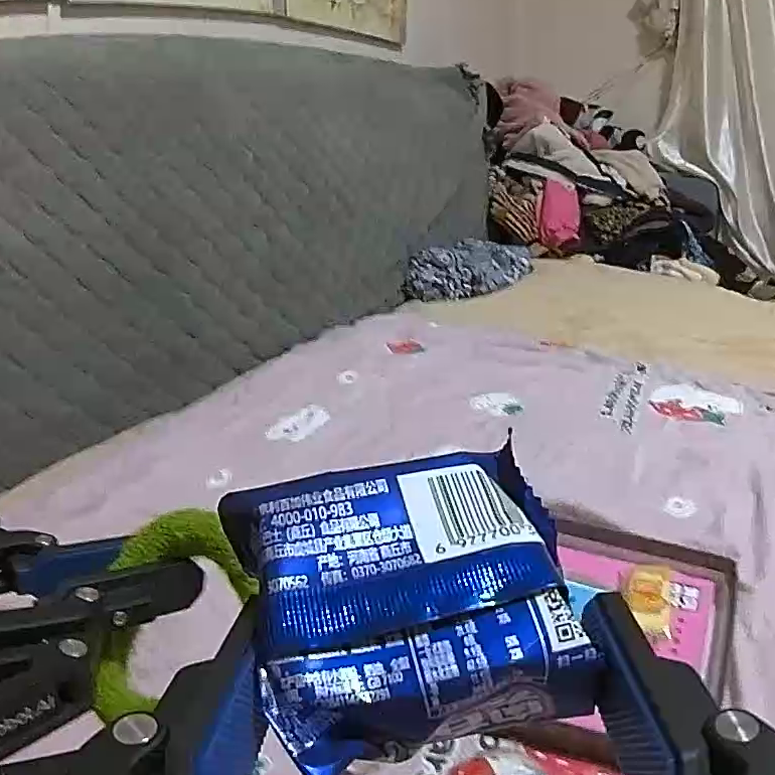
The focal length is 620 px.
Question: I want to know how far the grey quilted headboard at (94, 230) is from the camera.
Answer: About 73 centimeters

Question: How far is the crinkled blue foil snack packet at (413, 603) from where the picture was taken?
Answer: About 10 centimeters

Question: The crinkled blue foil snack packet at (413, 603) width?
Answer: About 5 centimeters

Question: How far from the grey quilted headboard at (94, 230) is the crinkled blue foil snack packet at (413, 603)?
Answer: About 85 centimeters

